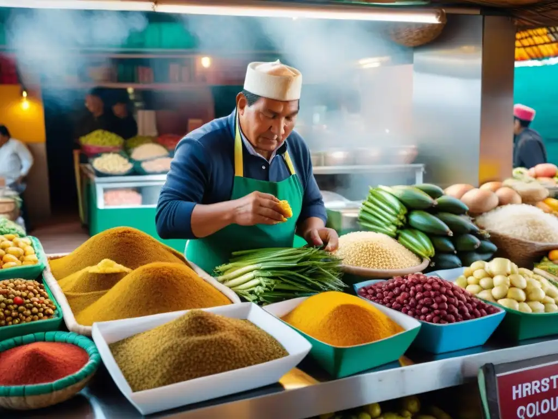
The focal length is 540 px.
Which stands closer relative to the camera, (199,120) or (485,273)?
(485,273)

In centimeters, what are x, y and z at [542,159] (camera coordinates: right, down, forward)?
(304, -58, 617)

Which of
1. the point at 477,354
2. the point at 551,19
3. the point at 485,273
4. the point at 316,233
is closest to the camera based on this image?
the point at 477,354

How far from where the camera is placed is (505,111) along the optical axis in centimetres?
361

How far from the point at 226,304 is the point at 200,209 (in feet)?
1.48

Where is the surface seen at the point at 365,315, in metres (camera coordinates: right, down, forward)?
(0.22, 0.27, 1.37)

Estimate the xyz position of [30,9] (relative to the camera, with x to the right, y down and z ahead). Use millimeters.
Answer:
(-2497, -2009, 5383)

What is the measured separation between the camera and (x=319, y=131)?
492 centimetres

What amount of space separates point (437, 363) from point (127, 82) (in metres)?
5.69

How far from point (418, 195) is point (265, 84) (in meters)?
0.93

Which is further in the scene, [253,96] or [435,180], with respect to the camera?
[435,180]

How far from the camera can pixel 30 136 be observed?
7.39 metres

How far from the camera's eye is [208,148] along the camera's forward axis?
2070 mm

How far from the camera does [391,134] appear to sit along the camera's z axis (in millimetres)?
4652

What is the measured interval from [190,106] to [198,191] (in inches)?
216

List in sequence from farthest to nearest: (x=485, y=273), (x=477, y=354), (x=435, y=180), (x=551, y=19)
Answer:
(x=435, y=180) → (x=551, y=19) → (x=485, y=273) → (x=477, y=354)

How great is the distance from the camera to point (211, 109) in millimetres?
7289

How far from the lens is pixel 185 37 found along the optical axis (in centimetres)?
574

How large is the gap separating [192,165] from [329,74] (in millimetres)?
3579

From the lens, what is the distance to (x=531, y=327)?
1550 mm

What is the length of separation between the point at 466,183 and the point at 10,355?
3194 millimetres

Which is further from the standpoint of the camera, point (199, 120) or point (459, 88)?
point (199, 120)

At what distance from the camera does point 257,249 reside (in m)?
2.02
